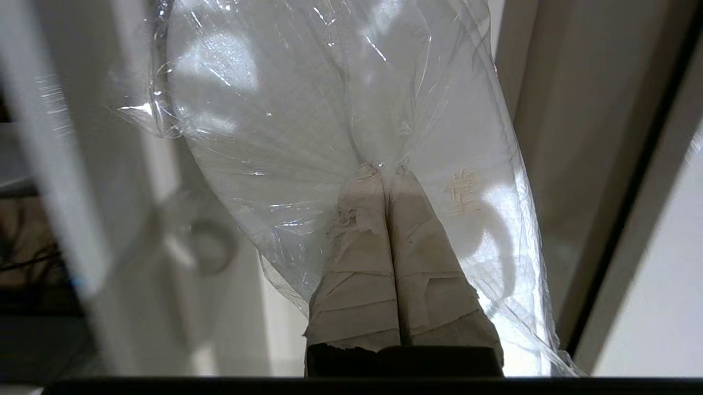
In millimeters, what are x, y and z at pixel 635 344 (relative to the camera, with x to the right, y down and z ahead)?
(162, 85, 199)

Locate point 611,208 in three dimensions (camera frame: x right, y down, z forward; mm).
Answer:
(166, 8, 225)

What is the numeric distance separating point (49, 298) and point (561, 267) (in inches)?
45.05

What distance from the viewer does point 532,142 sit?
12.69 inches

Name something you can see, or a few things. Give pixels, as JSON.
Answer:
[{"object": "white slipper", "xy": [329, 109]}, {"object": "blurred tape ring", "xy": [211, 246]}]

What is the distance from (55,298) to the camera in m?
0.89

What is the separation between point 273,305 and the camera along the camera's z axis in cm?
41.4

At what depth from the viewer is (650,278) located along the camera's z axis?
19.0 centimetres

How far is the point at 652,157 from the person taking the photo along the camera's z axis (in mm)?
195

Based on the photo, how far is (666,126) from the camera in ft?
0.61

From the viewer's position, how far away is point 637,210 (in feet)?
0.65

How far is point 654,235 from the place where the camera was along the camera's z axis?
0.615 feet
